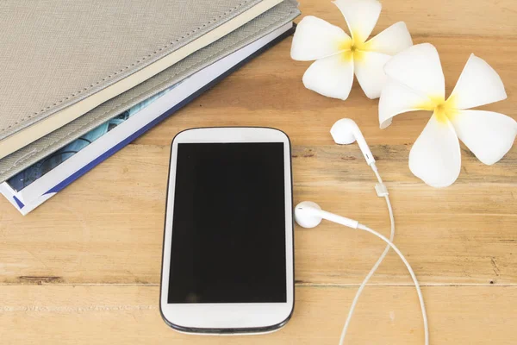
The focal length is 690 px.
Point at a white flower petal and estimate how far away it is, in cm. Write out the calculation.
Location: (436, 153)
Endpoints: (434, 186), (435, 114)
Size in pixels = sqrt((435 - 434)**2 + (186 - 114)**2) = 72 px
True size ~ 4.2 cm
Distance from the camera = focal length * true size / size in pixels = 690 * 4.2 / 72 = 40.2 cm
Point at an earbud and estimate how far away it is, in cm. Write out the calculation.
Location: (317, 215)
Endpoints: (295, 211), (358, 223)
Size in pixels = sqrt((358 - 295)**2 + (223 - 211)**2) = 64 px
True size ~ 3.7 cm
Distance from the camera = focal length * true size / size in pixels = 690 * 3.7 / 64 = 39.9 cm
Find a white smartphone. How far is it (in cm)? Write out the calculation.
Location: (229, 231)
Endpoints: (224, 333), (233, 128)
Size in pixels = sqrt((233 - 224)**2 + (333 - 128)**2) = 205 px
True size ~ 11.7 cm
Distance from the camera = focal length * true size / size in pixels = 690 * 11.7 / 205 = 39.4 cm
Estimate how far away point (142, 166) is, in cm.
42.3
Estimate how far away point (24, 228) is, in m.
0.404
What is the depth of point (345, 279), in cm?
39.3
